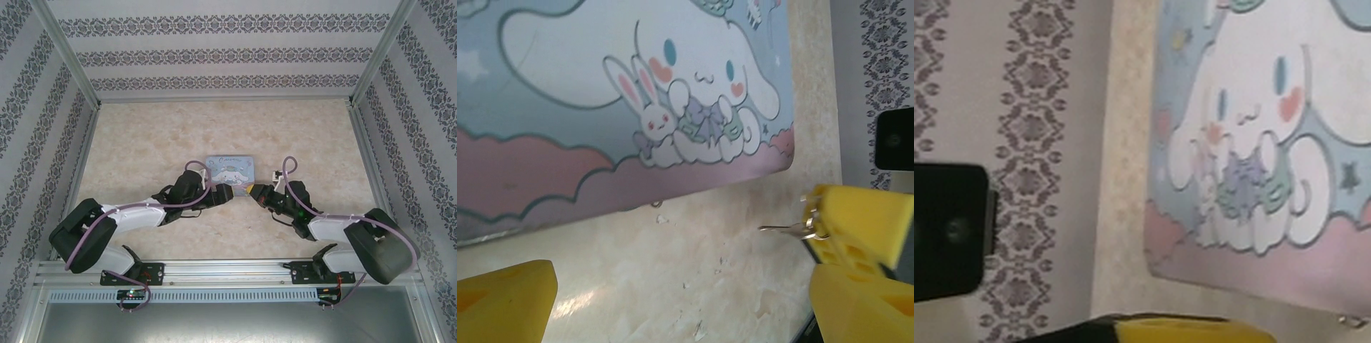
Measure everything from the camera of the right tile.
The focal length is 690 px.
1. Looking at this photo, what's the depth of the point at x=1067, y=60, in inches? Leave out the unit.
31.5
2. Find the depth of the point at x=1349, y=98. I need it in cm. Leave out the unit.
11.1
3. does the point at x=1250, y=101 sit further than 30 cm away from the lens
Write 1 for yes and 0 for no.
0
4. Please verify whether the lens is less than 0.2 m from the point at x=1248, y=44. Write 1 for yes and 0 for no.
1
